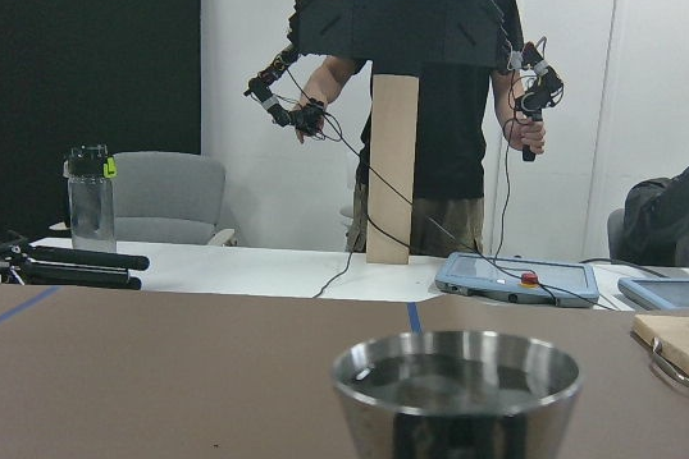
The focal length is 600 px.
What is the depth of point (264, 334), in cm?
57.1
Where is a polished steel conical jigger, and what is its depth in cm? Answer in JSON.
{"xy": [483, 446], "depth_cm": 19.3}
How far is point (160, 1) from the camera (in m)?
2.24
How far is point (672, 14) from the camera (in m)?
2.51
